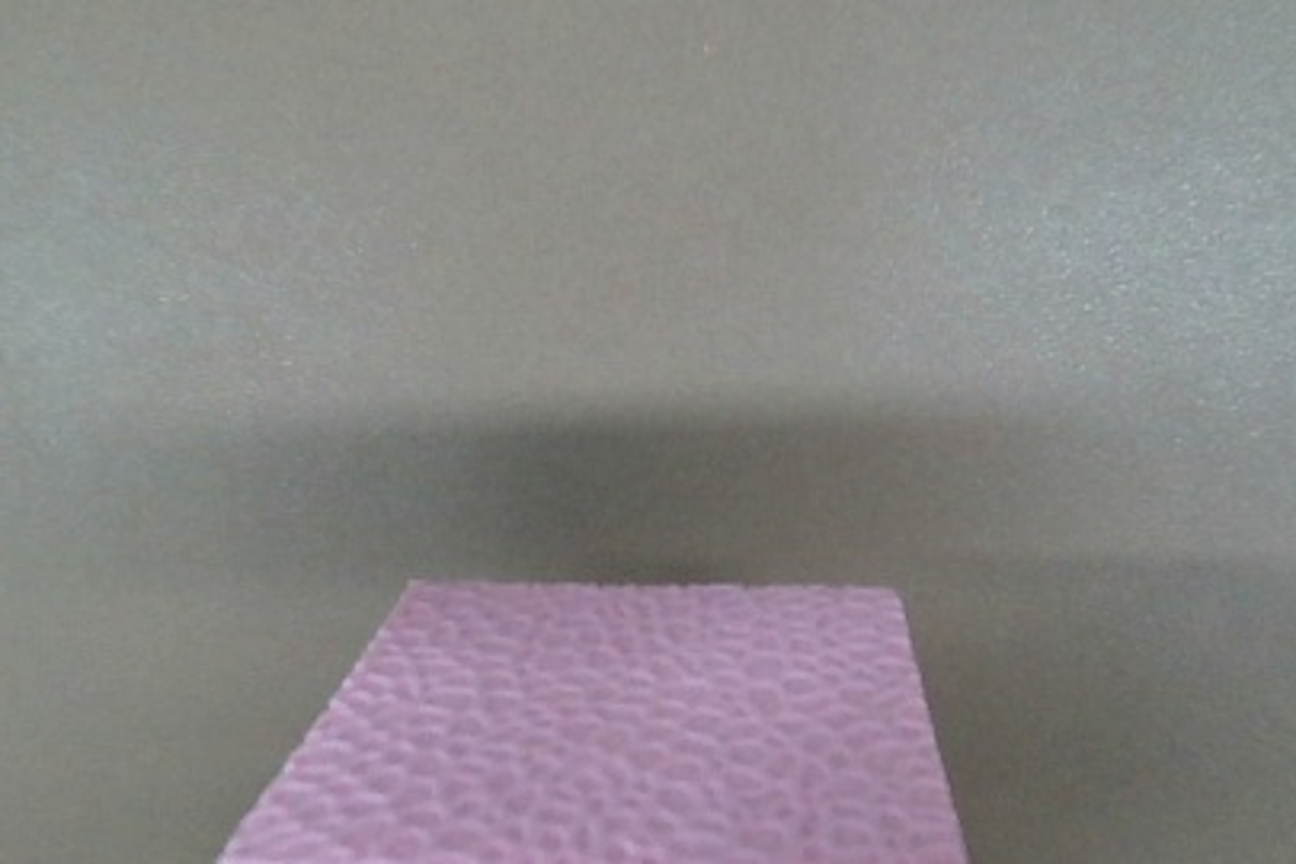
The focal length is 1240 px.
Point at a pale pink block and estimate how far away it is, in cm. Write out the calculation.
Location: (603, 840)
Endpoints: (228, 848), (961, 853)
Apparent span = sqrt((961 - 228)**2 + (853 - 848)**2) = 733 px
Physical span ~ 5.8 cm
Distance from the camera = focal length * physical span / apparent span = 1240 * 5.8 / 733 = 9.8 cm
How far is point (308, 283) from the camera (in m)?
0.24
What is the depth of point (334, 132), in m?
0.24
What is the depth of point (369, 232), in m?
0.24
